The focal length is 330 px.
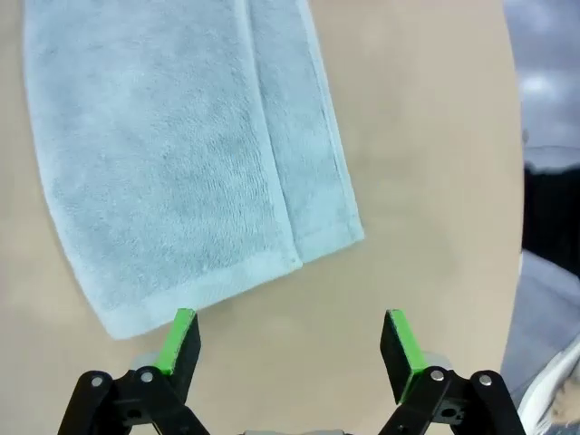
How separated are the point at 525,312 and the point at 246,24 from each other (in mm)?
2198

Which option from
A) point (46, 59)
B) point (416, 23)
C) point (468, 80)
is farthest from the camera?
point (468, 80)

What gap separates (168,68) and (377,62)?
14.1 centimetres

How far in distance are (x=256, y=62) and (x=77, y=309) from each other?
205 mm

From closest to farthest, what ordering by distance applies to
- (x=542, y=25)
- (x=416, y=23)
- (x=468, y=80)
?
1. (x=416, y=23)
2. (x=468, y=80)
3. (x=542, y=25)

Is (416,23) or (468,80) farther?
(468,80)

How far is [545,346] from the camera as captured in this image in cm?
183.6

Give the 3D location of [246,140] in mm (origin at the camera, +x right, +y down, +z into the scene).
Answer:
(-27, -52, 197)

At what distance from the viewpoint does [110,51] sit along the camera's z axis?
0.159 meters

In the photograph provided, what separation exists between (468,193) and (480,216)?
0.030 meters

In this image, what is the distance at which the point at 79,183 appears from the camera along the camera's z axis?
0.173m

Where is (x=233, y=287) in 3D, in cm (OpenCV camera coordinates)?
(-3.9, 4.3, 21.7)

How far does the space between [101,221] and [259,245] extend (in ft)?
0.343

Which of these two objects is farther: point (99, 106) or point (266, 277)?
point (266, 277)

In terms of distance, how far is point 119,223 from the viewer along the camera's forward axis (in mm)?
186

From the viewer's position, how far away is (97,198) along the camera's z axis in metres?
0.179

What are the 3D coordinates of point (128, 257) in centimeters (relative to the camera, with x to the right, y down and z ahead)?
(-10.5, 2.2, 19.3)

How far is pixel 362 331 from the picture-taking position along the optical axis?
0.257 metres

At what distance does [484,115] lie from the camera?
0.802ft

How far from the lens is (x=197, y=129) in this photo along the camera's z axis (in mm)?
187

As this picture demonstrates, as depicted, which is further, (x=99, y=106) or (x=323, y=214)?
(x=323, y=214)

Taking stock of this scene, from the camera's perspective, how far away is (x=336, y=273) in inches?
9.31

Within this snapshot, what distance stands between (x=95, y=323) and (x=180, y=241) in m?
0.091
